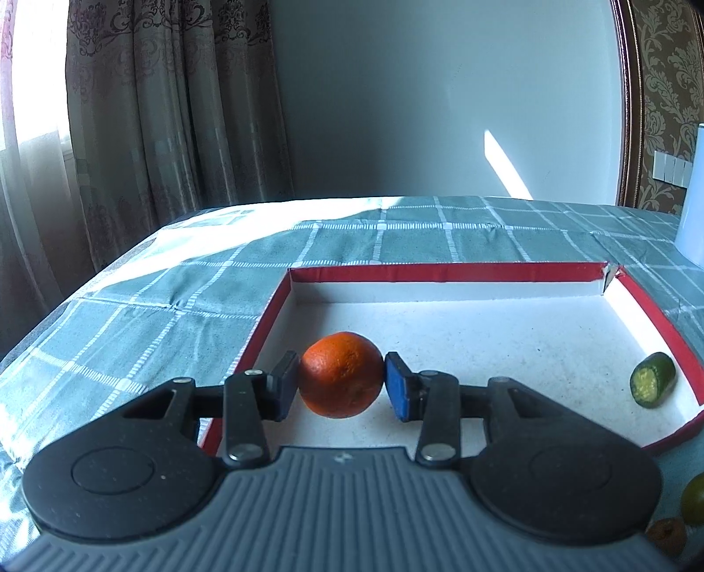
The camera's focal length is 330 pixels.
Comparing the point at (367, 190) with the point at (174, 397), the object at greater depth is the point at (367, 190).
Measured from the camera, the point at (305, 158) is 1218 mm away.
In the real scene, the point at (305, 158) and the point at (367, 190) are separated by 279 mm, point to point.
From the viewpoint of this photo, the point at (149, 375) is 219 mm away.
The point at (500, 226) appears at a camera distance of 412 mm.
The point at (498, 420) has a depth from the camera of 70 mm.
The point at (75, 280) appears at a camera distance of 600 mm.
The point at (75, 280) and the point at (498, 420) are 867 mm apart.
